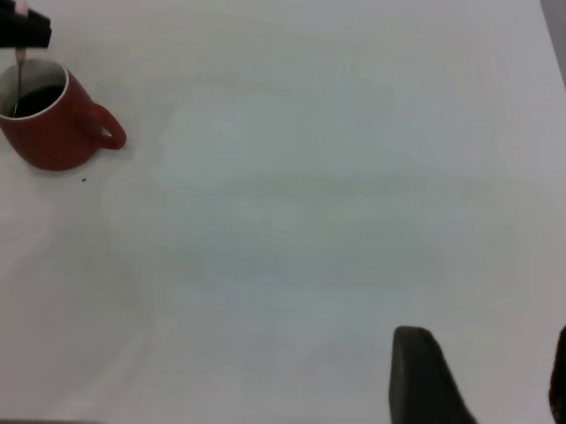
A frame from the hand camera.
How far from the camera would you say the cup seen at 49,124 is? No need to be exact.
53 cm
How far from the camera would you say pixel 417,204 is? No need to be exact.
56 cm
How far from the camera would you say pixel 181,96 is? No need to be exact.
65 cm
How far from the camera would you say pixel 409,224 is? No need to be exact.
55 cm
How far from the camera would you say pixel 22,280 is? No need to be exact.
53 cm
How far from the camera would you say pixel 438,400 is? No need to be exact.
9 cm
